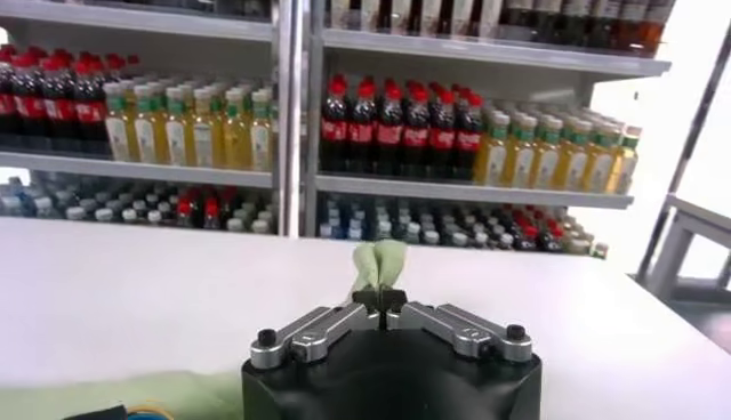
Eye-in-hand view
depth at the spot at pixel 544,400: 0.278 metres.
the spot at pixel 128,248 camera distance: 0.424 metres.
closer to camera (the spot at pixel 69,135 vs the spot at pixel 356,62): The spot at pixel 69,135.
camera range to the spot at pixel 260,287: 0.379 metres.
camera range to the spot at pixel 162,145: 0.978 metres.
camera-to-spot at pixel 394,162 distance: 1.013 metres.
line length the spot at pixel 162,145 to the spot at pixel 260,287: 0.779 metres.
